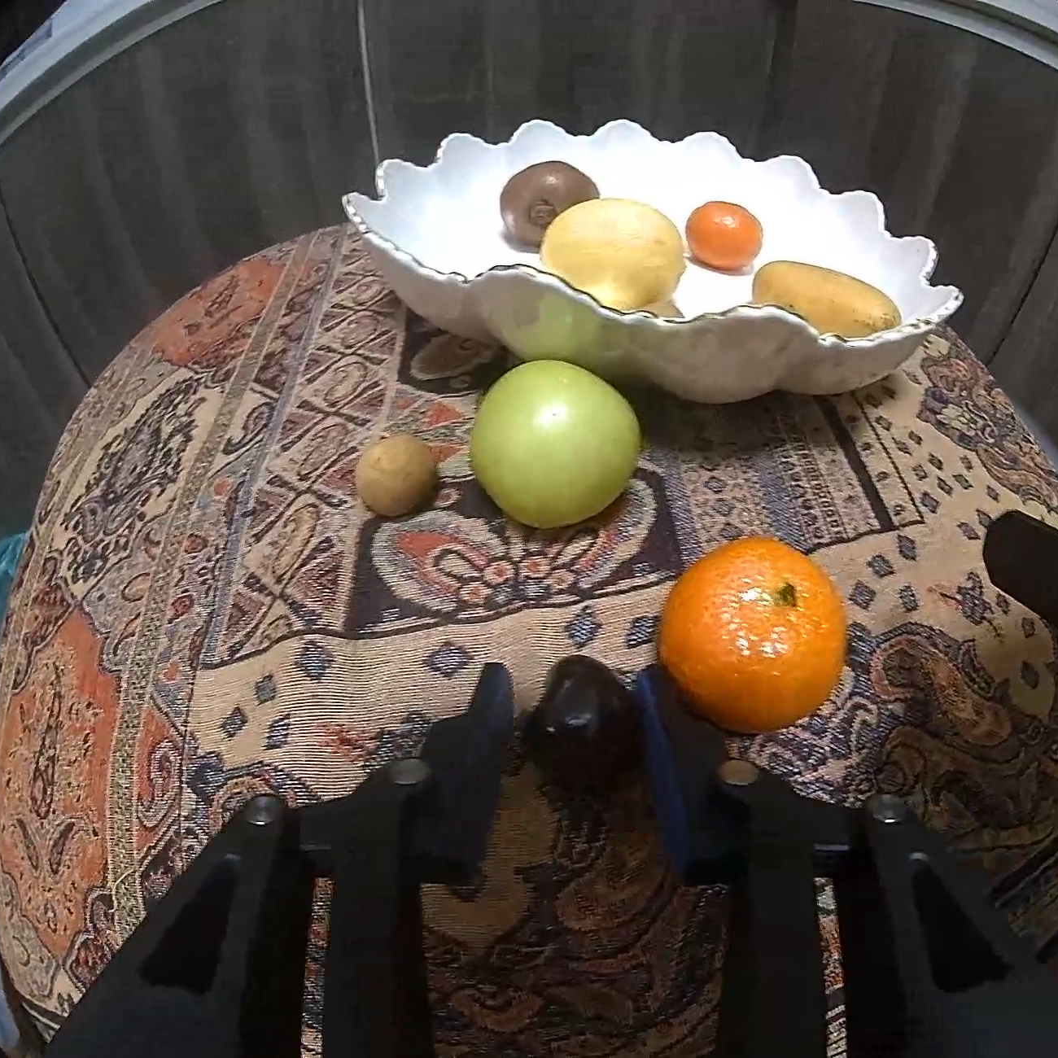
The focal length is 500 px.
Which half, bottom or top, does the white scalloped bowl at (710, 359) occupy after the frame is given a three-quarter turn clockwise?
top
If I poke the right side of the small dark plum at (583, 721), as seen in the image, does it move closer to the small brown fruit at (396, 474)?
yes
Quick one: tapping the small dark plum at (583, 721) to move it farther from the orange at (754, 631). right or left side, as seen in the image?
right
Which direction, right or left as seen by the camera, moves the small brown fruit at (396, 474) horizontally farther from the orange at (754, 631)?
left
If a lid made to fit the small brown fruit at (396, 474) were put over the green apple at (553, 444), would it be too small?
yes
